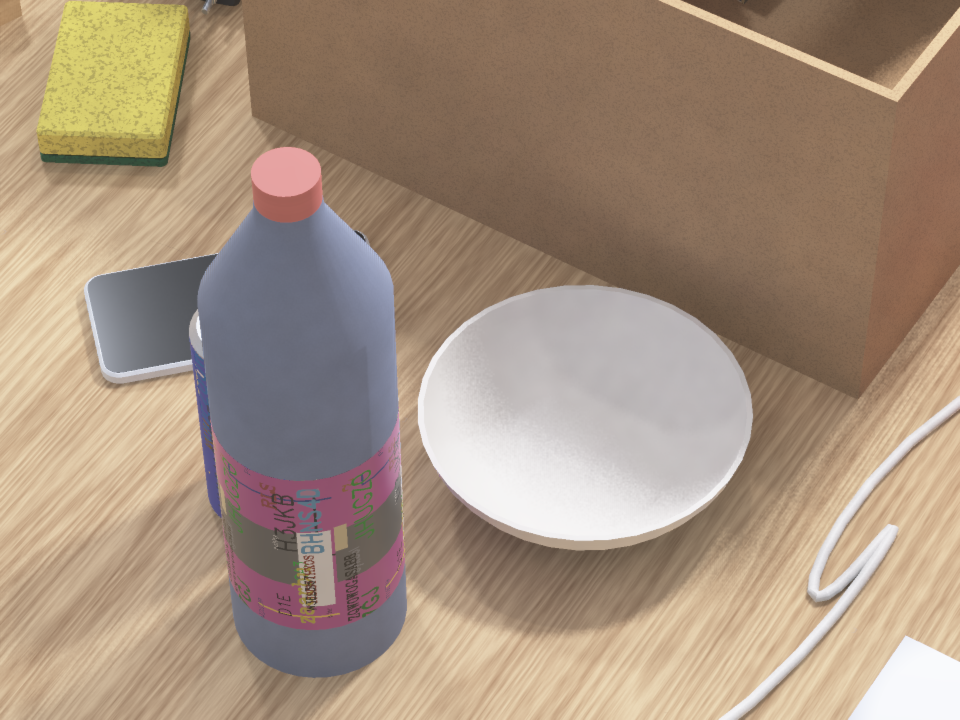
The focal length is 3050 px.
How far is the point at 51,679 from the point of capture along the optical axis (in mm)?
1513

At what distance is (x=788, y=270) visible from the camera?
1591 mm

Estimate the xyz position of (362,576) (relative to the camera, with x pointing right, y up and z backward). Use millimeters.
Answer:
(-56, -104, -1463)

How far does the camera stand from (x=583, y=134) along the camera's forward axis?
1614 mm

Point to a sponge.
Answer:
[114, 84]

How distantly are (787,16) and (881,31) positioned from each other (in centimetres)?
5.7

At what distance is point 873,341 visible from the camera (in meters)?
1.61

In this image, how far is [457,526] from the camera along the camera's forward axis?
5.164ft

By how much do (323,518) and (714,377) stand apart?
27.6 centimetres

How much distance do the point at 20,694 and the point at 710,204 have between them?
43.4 centimetres

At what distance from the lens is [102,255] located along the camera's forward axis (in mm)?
1703

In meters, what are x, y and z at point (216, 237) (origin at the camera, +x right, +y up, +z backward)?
(-0.148, 0.069, -1.711)

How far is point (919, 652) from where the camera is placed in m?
1.51

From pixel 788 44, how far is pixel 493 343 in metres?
0.31

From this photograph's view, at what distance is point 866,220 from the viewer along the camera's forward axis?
1531 mm

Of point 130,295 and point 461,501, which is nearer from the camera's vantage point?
point 461,501

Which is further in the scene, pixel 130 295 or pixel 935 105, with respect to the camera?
pixel 130 295

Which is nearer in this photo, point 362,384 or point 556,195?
point 362,384
